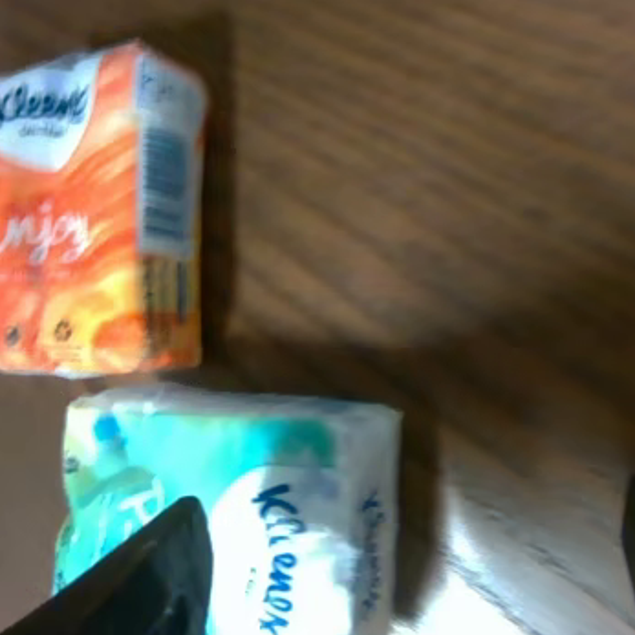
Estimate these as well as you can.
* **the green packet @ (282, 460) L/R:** Left
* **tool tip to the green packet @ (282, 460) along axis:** 1.5 cm
